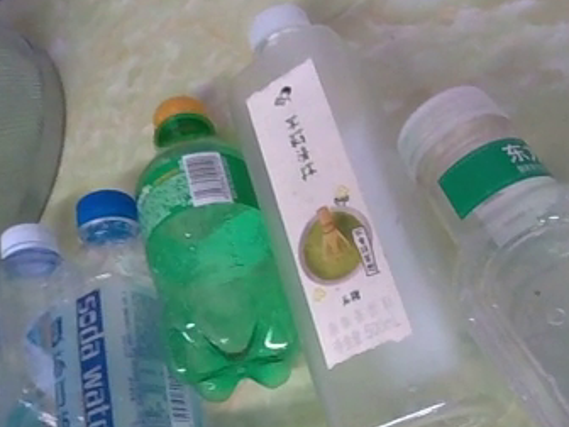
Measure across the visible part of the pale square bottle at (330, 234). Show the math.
Physical size ≈ 5.7 cm
Edge pixels: (275, 257), (417, 200)
Apparent size = √((417 − 275)² + (257 − 200)²) = 153 px
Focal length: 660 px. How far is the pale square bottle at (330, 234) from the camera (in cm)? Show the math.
Depth = focal length × physical size / apparent size = 660 × 5.7 / 153 = 24.6 cm
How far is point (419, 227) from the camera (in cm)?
23.8
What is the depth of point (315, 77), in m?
0.260
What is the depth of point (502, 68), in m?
0.279
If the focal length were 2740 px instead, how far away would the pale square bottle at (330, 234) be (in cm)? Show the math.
Depth = focal length × physical size / apparent size = 2740 × 5.7 / 153 = 102.1 cm
